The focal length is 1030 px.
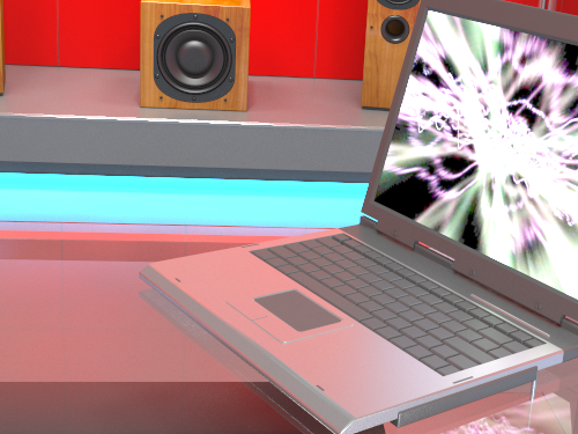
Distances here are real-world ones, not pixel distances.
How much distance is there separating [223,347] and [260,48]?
10.8 feet

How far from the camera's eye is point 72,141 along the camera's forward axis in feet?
11.1

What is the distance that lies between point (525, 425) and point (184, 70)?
2841 mm

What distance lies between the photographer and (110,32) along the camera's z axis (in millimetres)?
4047

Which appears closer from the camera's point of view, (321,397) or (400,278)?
(321,397)

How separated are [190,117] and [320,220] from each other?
1.87ft

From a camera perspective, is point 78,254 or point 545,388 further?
point 78,254

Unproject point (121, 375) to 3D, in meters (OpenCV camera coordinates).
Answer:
(-0.13, 0.13, 0.84)

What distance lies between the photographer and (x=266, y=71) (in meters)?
4.12

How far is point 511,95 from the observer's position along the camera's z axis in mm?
983

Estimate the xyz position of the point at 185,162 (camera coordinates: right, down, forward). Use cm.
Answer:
(-34, -18, 342)

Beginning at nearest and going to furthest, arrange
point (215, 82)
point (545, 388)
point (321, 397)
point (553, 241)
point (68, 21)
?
1. point (321, 397)
2. point (545, 388)
3. point (553, 241)
4. point (215, 82)
5. point (68, 21)

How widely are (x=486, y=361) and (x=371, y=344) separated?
0.32 feet

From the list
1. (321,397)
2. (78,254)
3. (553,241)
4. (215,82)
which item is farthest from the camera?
(215,82)

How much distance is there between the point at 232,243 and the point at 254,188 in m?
2.43

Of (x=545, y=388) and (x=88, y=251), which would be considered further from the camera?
(x=88, y=251)

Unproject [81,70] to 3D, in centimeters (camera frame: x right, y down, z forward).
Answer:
(-80, -57, 405)

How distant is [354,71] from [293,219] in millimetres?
1079

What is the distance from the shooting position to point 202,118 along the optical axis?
3428 millimetres

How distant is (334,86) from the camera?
158 inches

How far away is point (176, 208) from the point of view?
3.32 meters

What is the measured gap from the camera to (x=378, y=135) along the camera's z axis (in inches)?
134

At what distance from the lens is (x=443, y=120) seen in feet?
3.47
